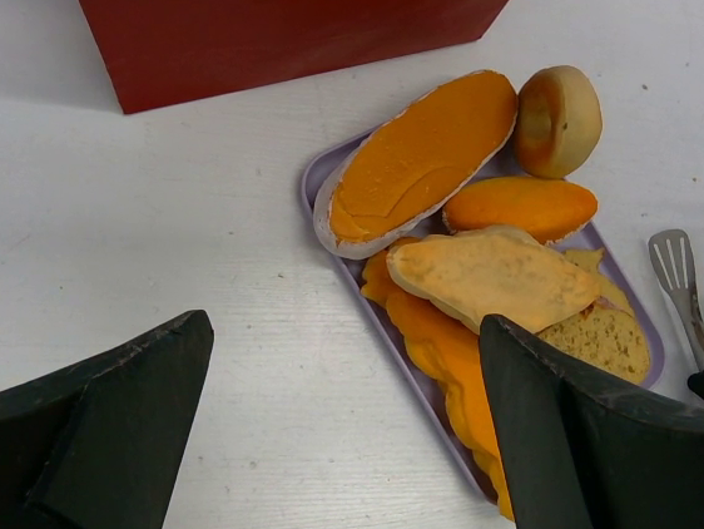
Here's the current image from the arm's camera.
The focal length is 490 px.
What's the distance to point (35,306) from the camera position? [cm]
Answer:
Roughly 31.9 cm
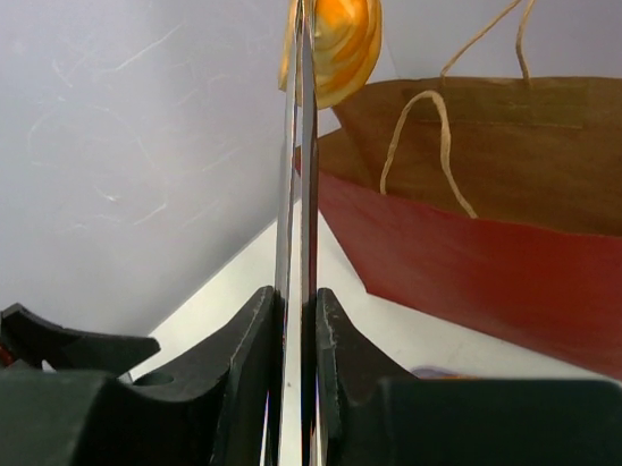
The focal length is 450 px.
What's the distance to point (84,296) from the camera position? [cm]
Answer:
Roughly 68.7 cm
